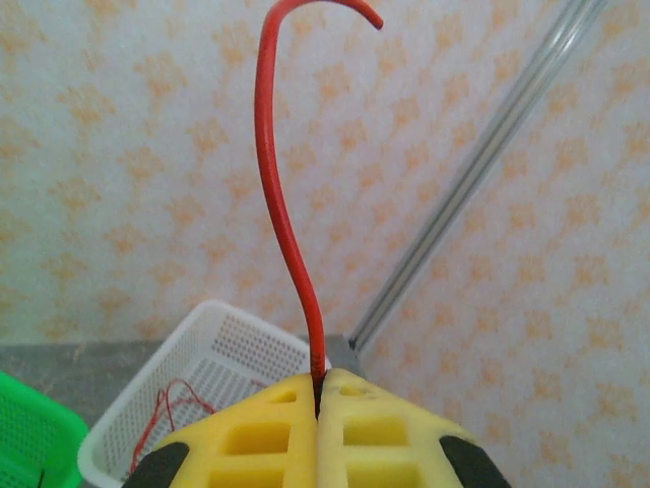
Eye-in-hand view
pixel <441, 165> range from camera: 74.0 centimetres
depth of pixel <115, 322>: 67.3 centimetres
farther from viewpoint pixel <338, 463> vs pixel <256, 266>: pixel <256, 266>
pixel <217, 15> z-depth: 45.2 centimetres
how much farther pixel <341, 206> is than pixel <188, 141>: 18.3 centimetres
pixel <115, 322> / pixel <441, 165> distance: 64.0 centimetres
